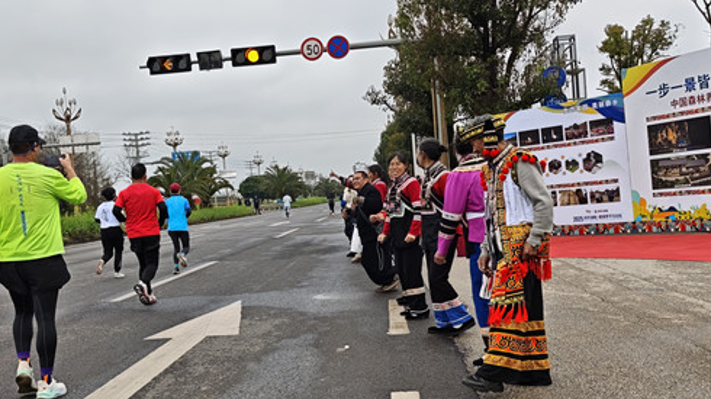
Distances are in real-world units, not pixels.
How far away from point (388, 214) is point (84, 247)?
20374 mm

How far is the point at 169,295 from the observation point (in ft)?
31.2

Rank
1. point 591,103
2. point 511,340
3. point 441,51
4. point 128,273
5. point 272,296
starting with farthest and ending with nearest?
point 441,51 > point 591,103 > point 128,273 > point 272,296 > point 511,340

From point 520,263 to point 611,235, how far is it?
1236 centimetres

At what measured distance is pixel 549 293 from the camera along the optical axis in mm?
8358

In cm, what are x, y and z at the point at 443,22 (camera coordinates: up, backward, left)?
(487, -1872, -240)

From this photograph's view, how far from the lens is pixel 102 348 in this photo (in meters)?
6.04

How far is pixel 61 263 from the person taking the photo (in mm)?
4692

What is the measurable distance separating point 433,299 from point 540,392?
2.04 meters

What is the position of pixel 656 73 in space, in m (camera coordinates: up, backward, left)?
(2.69, -14.76, -6.44)

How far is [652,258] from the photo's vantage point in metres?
11.4

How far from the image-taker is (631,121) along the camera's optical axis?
1519 cm

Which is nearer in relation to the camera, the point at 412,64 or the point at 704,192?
the point at 704,192

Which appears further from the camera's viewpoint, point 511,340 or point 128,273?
point 128,273

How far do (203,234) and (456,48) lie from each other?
1497 cm

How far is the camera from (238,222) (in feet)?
146

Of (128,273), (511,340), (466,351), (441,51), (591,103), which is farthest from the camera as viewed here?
(441,51)

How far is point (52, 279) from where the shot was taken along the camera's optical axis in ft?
14.9

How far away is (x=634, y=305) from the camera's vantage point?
7.36m

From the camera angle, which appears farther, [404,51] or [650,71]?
[404,51]

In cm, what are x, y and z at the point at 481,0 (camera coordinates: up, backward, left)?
(522, -1793, -328)

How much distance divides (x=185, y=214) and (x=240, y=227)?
73.0 feet

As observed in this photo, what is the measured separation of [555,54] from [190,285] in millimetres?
15812
